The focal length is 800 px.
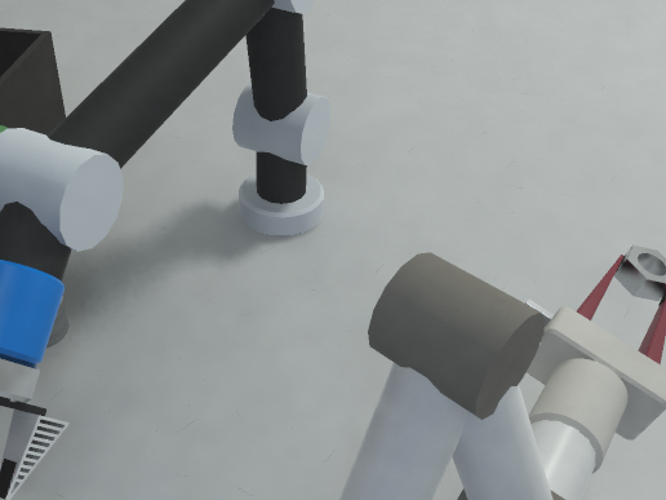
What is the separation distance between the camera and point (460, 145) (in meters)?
1.124

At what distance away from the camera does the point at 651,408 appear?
544 mm

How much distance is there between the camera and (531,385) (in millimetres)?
785

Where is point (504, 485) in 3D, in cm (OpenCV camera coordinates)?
(8.6, 11.9, 41.6)

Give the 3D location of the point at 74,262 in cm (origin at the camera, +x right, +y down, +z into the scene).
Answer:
(-29.2, 1.5, 88.8)

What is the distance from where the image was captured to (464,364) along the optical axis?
36.2 centimetres

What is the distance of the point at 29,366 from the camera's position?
580 millimetres

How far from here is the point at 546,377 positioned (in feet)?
1.889

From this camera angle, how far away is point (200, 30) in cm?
67.7

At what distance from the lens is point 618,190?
1054mm

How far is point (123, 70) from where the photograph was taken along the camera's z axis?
64.7 centimetres
